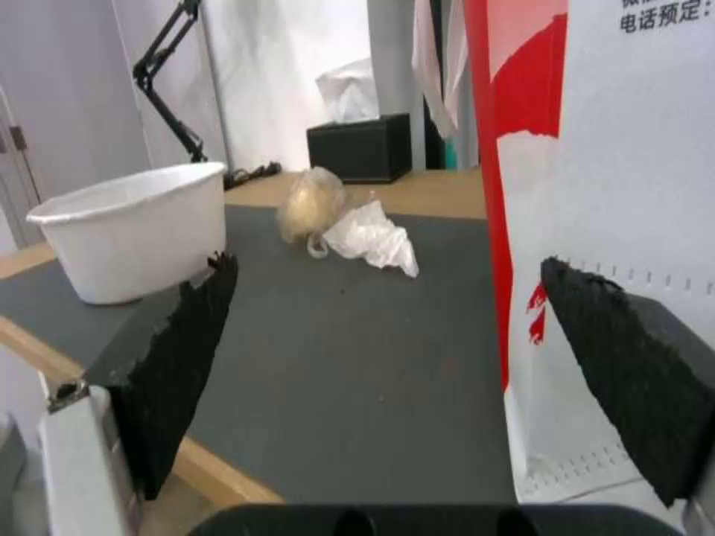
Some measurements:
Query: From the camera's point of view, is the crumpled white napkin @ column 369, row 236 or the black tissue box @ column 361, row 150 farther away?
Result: The black tissue box
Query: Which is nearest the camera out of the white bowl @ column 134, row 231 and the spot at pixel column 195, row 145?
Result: The white bowl @ column 134, row 231
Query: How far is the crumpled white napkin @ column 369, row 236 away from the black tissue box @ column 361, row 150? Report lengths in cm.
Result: 36.1 cm
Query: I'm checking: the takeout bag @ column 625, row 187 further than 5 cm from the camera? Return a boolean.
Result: True
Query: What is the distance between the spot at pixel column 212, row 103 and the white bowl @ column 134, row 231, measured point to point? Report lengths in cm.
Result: 80.8 cm
